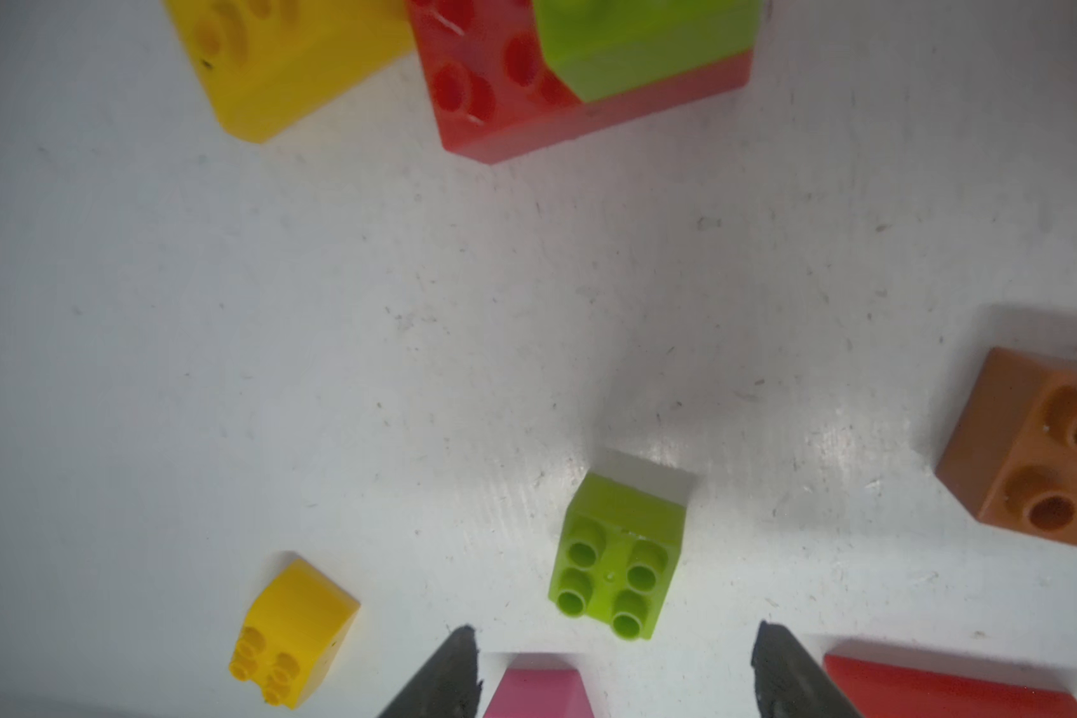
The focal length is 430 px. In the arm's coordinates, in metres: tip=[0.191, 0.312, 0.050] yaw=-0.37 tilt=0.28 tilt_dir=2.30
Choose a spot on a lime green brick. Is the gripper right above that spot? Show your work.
Lime green brick: at (622, 535)
Spot straight below the gripper: (622, 575)
Offset right in the image: about 0.000 m
Offset up in the image: about 0.009 m
Image right, in the arm's axes = (cos(yaw), sin(yaw)) = (cos(-0.37), sin(-0.37)) = (0.932, -0.362)
Image up, in the arm's axes = (-sin(yaw), cos(yaw)) = (0.362, 0.932)
Move = offset right * image right + offset up * image up = 0.000 * (0.932, -0.362) + 0.009 * (0.362, 0.932) = (0.003, 0.008) m
New position = tip + move = (0.191, 0.312) + (0.003, 0.008) = (0.194, 0.320) m
Distance to move = sqrt(0.003^2 + 0.008^2) = 0.009 m
Lined up (within 0.02 m)? 0.009 < 0.02, so yes
